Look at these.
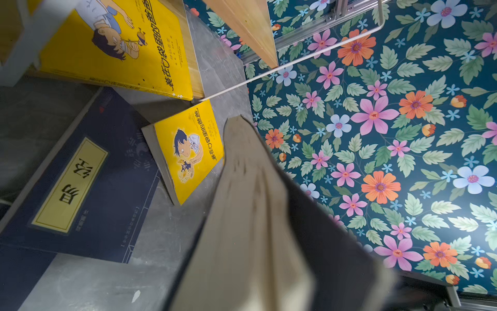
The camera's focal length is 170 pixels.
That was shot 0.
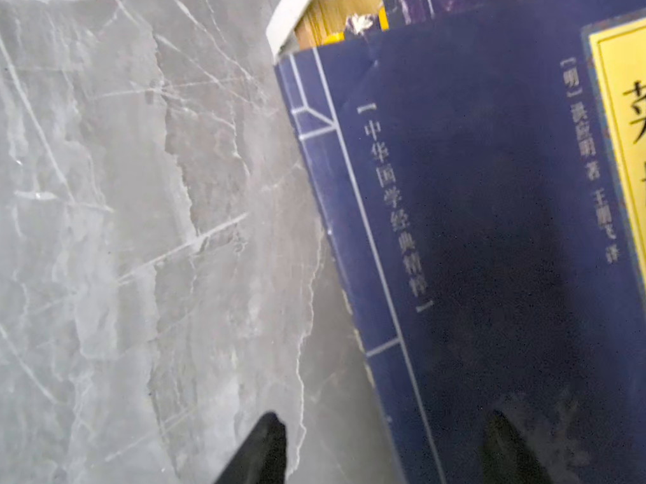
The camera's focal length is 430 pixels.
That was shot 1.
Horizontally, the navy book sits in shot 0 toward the left.
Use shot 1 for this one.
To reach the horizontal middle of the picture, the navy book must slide left.
